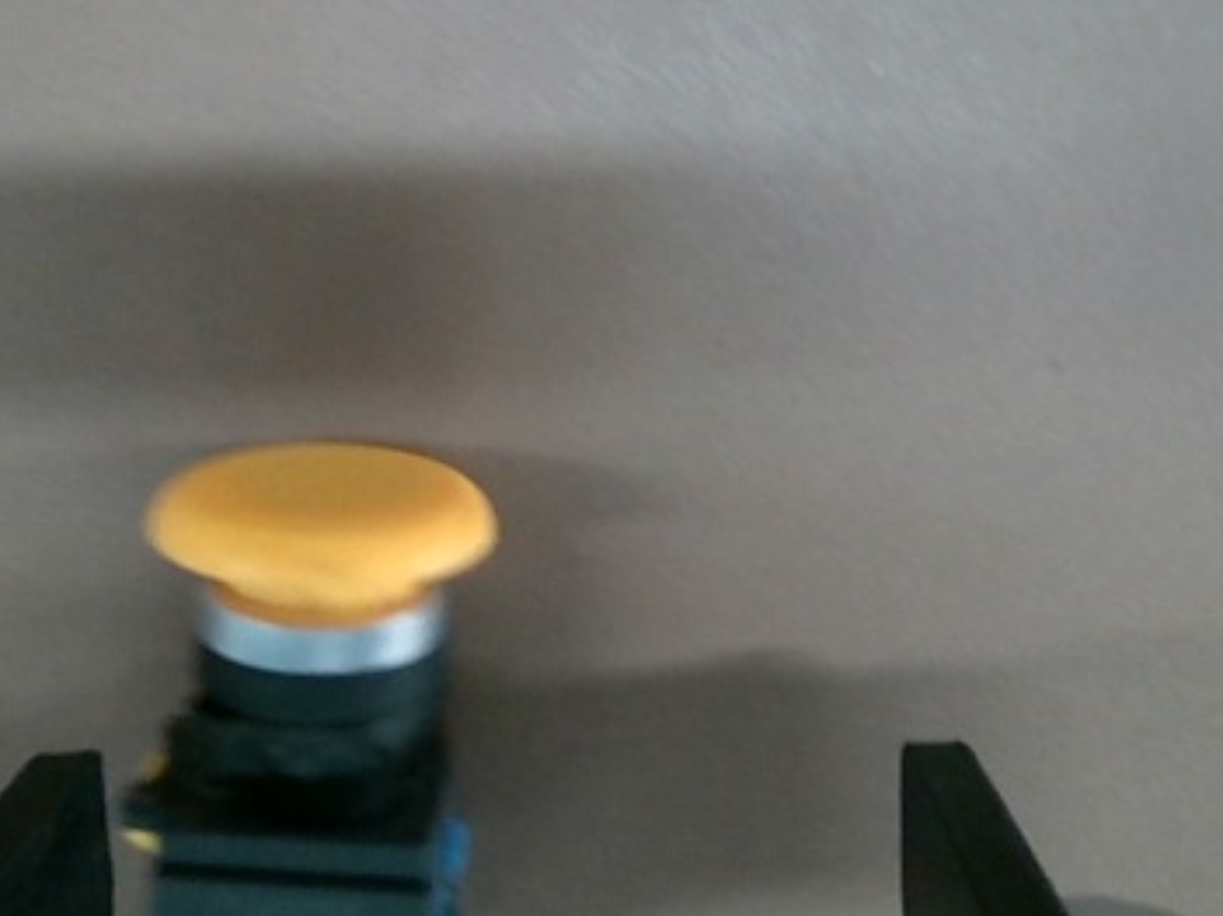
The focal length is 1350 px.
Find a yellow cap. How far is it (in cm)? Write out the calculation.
Pixel: (311, 534)
Opposite edges: (148, 534), (496, 534)
Apparent size = 496 - 148 = 348 px
Actual size ~ 4.2 cm
Depth = focal length * actual size / apparent size = 1350 * 4.2 / 348 = 16.3 cm
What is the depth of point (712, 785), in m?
0.19
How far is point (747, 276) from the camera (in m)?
0.18
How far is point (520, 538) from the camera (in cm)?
18.2
